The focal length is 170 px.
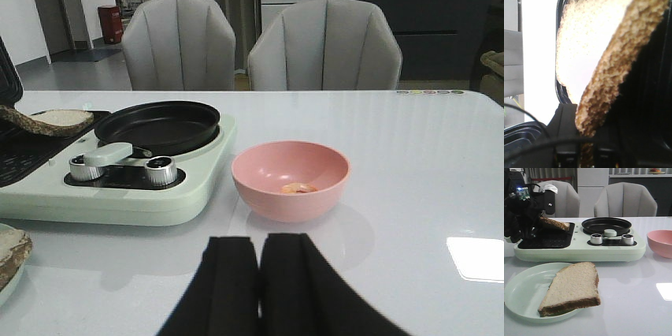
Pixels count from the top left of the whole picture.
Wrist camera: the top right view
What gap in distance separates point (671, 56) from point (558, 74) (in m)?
0.125

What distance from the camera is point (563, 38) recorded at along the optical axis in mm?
185

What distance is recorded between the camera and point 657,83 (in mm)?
114

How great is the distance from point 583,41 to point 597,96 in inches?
3.34

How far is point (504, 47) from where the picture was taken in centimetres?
122.6

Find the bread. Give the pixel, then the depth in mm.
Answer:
(590, 52), 147 mm

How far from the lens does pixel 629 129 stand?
85 millimetres

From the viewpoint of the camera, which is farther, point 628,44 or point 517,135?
point 517,135

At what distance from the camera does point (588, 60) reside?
0.144m

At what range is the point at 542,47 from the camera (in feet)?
1.254

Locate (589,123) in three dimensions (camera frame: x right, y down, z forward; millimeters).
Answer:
(1, 20, 88)

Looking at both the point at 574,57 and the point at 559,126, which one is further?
the point at 574,57

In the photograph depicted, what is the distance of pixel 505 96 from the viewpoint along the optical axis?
1191 millimetres

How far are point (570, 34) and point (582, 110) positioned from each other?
0.365ft

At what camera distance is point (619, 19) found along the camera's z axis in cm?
12.4

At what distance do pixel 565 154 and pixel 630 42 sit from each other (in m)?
0.057

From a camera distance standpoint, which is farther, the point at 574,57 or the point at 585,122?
the point at 574,57

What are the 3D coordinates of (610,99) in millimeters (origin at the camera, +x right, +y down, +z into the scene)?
(11, 8, 86)
